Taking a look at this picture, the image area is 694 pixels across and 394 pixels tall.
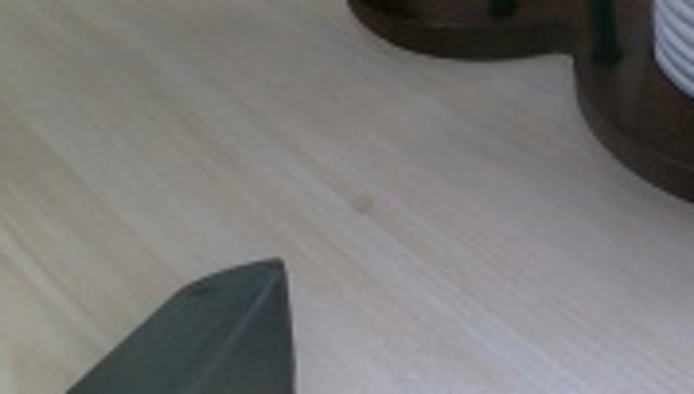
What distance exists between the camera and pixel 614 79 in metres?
0.203

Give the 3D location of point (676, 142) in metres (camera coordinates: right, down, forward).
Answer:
(0.074, -0.013, 0.182)

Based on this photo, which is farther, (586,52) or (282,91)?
(282,91)

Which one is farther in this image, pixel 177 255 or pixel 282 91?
pixel 282 91

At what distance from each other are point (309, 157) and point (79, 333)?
2.70 inches

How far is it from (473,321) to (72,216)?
0.114 m

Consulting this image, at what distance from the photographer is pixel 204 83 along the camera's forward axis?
0.266 meters

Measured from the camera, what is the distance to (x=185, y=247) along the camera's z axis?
217 millimetres

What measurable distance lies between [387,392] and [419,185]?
2.35 inches

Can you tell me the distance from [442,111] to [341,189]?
3.6 cm

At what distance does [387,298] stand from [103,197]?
0.090 metres

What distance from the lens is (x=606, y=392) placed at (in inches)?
6.10

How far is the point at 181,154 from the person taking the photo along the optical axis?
245 millimetres

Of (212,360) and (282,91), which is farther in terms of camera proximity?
(282,91)

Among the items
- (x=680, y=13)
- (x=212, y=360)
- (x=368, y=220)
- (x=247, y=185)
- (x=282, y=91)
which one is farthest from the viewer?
(x=282, y=91)

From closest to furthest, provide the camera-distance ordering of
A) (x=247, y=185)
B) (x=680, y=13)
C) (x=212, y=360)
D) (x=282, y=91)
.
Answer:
1. (x=212, y=360)
2. (x=680, y=13)
3. (x=247, y=185)
4. (x=282, y=91)

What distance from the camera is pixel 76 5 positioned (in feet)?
1.054

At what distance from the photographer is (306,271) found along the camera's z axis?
200 millimetres

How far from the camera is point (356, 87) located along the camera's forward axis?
0.247 meters

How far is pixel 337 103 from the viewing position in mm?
244

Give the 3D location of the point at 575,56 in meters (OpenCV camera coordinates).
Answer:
(0.059, -0.037, 0.215)

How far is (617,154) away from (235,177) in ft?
0.323

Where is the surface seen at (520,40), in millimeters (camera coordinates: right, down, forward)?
(48, -43, 232)
